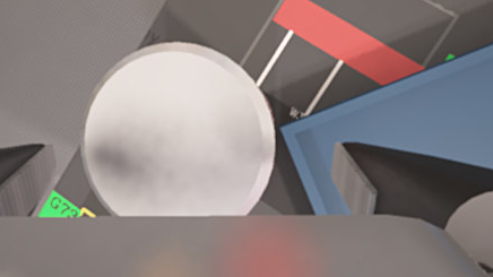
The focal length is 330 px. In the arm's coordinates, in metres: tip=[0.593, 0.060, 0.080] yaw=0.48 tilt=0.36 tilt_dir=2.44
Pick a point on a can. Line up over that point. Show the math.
Can: pixel (178, 135)
Where the gripper would land: (199, 157)
Offset right in the image ≈ -0.008 m
Offset up in the image ≈ 0.008 m
Image right, in the arm's axes = (cos(yaw), sin(yaw)) = (cos(0.48), sin(0.48)) = (0.887, 0.462)
Image up, in the arm's axes = (-sin(yaw), cos(yaw)) = (-0.462, 0.887)
Move = offset right · image right + offset up · image up = -0.008 · (0.887, 0.462) + 0.008 · (-0.462, 0.887) = (-0.011, 0.003) m
New position = tip + move = (0.593, 0.060) + (-0.011, 0.003) = (0.582, 0.063) m
Distance to move = √((-0.011)² + 0.003²) = 0.011 m
Lined up before the move (within 0.02 m)? 0.011 < 0.02, so yes
